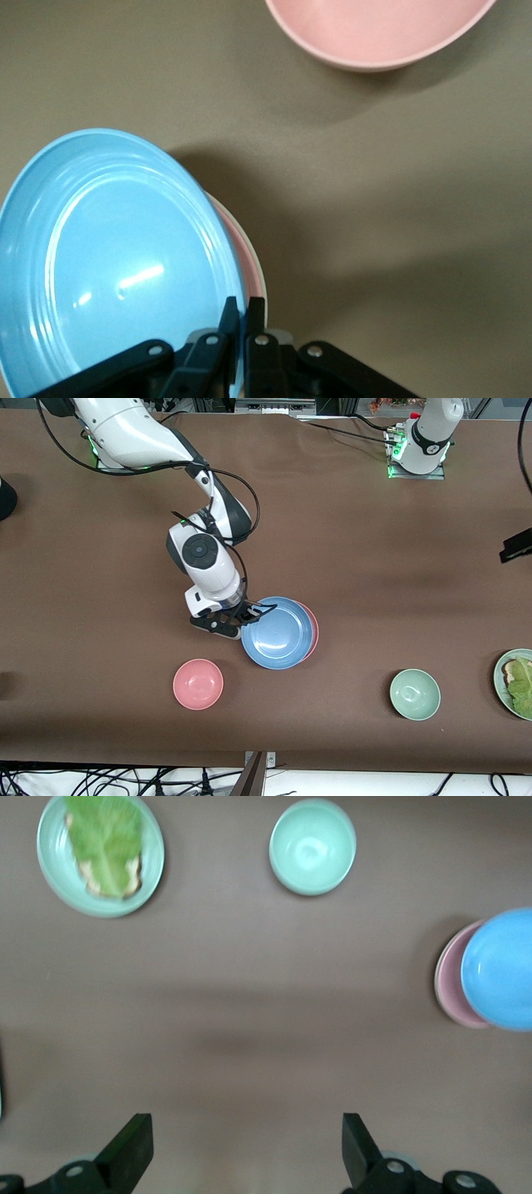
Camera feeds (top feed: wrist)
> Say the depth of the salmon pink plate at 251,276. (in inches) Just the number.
6.7
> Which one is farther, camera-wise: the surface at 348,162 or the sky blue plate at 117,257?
surface at 348,162
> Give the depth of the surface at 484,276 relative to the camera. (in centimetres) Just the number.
21.7
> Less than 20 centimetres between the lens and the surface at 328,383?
yes
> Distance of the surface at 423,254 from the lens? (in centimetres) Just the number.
22.4
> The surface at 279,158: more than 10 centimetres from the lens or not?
yes
